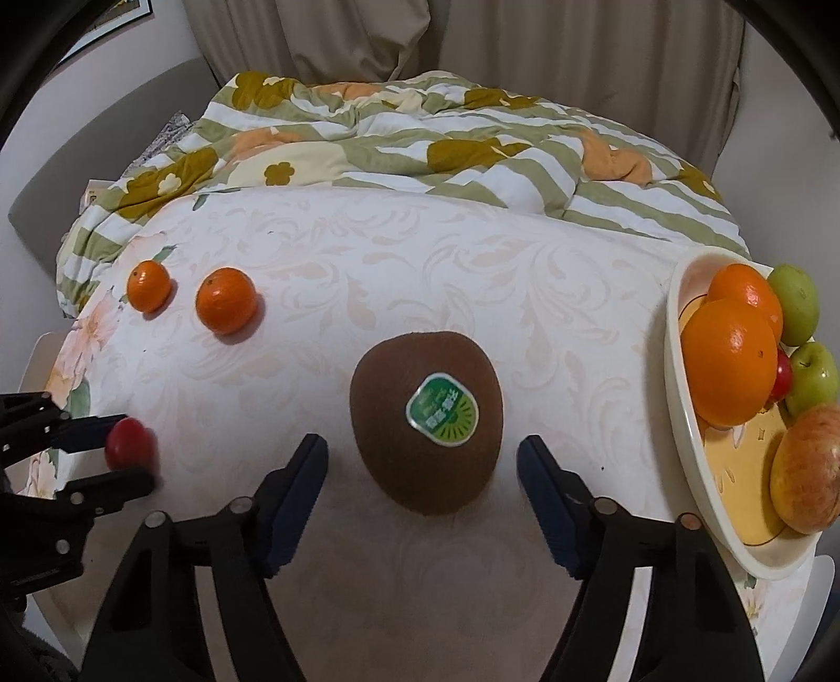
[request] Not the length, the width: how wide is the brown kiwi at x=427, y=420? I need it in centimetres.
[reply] Roughly 4.8 centimeters.
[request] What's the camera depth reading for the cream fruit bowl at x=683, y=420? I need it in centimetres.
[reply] 9.3 centimeters.
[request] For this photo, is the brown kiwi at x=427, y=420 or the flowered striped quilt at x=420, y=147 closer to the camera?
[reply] The brown kiwi is the nearer one.
